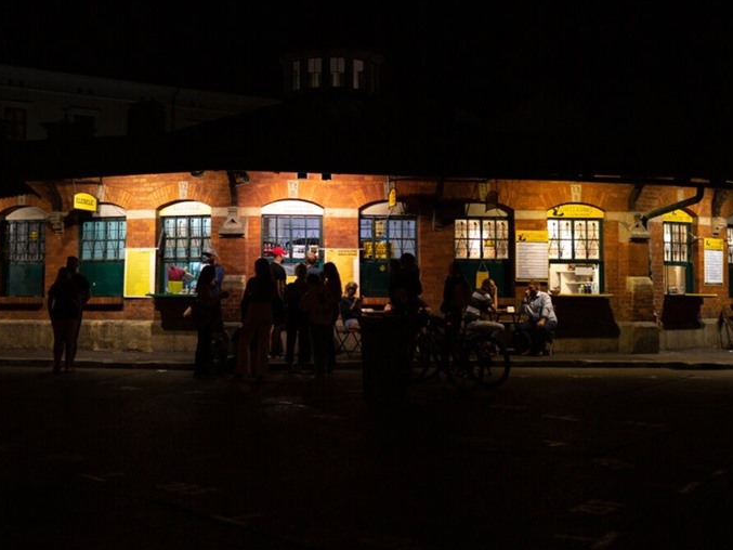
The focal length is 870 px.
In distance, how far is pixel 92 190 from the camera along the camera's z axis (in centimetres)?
1987

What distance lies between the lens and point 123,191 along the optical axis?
19.7m

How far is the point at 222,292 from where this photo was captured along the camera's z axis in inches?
649

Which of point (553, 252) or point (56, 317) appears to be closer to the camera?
point (56, 317)

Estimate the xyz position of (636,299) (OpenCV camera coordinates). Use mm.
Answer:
(6185, 559, 20072)

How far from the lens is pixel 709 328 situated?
71.6 ft

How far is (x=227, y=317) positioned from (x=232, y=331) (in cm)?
40

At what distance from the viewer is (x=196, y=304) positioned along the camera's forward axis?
14143mm

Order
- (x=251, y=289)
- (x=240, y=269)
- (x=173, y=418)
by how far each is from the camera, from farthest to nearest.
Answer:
1. (x=240, y=269)
2. (x=251, y=289)
3. (x=173, y=418)

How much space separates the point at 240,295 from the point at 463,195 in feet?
18.0

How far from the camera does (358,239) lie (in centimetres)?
1939

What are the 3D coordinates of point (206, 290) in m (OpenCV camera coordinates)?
(-2.62, 0.26, 14.13)

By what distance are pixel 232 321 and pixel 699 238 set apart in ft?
38.6

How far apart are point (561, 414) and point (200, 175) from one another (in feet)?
38.3

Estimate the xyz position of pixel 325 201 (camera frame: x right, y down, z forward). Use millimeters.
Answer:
(-919, -1626, 19278)

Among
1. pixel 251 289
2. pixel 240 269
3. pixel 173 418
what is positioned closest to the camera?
pixel 173 418

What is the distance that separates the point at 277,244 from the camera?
19333 millimetres

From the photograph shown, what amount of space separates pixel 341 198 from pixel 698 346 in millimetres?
9684

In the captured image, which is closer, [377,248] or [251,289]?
[251,289]

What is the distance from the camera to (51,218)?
2004 cm

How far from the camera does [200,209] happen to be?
1956 centimetres

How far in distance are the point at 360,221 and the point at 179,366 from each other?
5683mm

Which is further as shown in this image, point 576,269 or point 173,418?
point 576,269
